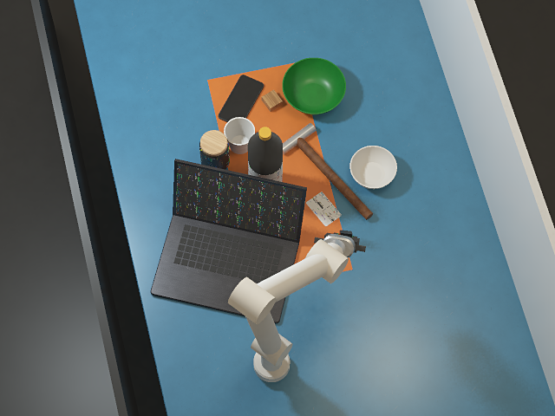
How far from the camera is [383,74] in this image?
4.006 m

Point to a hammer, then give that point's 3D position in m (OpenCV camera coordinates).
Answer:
[324, 167], at (0.125, -0.106, 3.864)

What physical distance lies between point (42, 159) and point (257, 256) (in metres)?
1.163

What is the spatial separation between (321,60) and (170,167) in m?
0.503

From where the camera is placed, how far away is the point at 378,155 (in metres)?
3.885

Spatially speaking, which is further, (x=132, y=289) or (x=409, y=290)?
(x=132, y=289)

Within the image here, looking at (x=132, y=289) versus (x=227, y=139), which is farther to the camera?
(x=132, y=289)

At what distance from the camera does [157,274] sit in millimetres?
3757

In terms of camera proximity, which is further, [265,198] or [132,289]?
[132,289]

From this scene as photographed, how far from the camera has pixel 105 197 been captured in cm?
461.1

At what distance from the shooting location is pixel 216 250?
3783 millimetres

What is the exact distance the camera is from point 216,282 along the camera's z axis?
12.298ft

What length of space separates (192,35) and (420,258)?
898 mm

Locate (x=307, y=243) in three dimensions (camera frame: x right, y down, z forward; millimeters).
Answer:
(78, 93, 3805)

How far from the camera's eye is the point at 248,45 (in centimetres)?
404.0

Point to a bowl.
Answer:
(373, 166)

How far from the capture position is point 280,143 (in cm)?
365.0

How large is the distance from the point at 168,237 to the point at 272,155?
378 mm

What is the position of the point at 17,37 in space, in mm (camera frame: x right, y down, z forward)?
(-858, -563, 4839)
